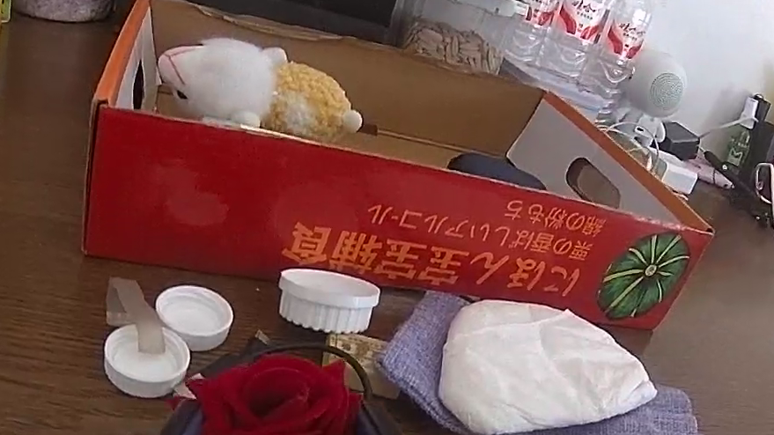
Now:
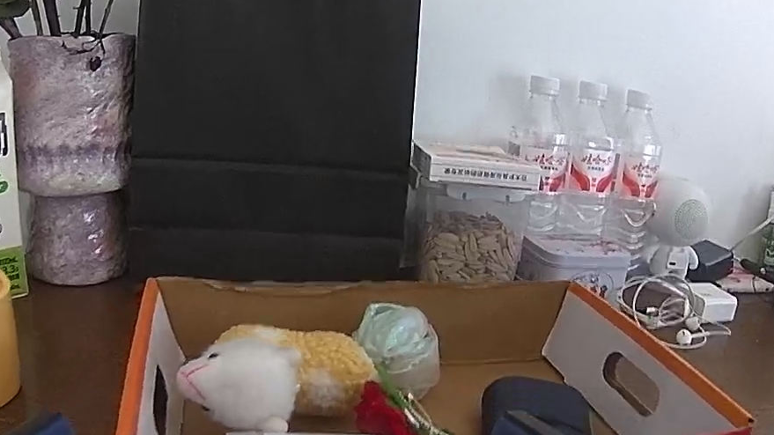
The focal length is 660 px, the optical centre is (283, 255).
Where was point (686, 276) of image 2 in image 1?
[651, 144]
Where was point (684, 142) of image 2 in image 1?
[674, 21]
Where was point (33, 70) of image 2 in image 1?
out of view
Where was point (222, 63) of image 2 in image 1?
out of view
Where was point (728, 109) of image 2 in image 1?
[723, 6]
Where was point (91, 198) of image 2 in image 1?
out of view
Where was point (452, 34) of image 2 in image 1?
out of view
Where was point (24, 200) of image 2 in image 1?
out of view
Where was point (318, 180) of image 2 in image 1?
out of view
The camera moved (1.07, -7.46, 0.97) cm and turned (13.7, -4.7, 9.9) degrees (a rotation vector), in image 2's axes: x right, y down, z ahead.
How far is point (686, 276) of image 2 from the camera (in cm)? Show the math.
Same point in image 1: (651, 144)
Lens distortion: too large to triangulate
Estimated depth ≈ 70.5 cm
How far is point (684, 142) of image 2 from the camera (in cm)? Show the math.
Same point in image 1: (674, 21)
Lens distortion: too large to triangulate
Estimated depth ≈ 69.9 cm
